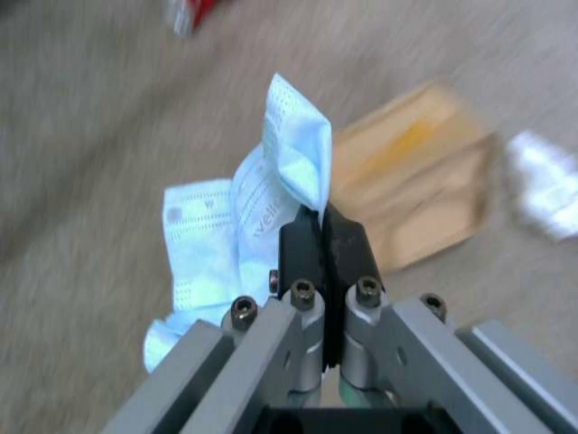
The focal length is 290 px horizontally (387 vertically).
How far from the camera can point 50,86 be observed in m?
0.459

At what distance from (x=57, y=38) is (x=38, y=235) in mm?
261

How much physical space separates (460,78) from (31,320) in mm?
584

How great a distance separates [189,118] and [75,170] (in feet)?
0.565

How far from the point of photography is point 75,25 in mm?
488

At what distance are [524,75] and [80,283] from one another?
1.924ft

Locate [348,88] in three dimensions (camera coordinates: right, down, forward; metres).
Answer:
(0.077, -0.127, 0.386)

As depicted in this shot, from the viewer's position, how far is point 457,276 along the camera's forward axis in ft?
1.021

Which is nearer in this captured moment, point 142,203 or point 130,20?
point 142,203

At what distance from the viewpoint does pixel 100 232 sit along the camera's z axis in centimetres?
38.1

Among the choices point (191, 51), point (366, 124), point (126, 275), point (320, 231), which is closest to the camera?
point (320, 231)

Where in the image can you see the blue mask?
(265, 199)

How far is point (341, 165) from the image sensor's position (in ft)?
0.927

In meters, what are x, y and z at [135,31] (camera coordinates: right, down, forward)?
(-0.248, -0.224, 0.469)

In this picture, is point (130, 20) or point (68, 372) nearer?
point (68, 372)

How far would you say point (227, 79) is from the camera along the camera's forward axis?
0.417 m

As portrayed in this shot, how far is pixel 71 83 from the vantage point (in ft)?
1.494

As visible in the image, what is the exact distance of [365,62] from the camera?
1.289 feet
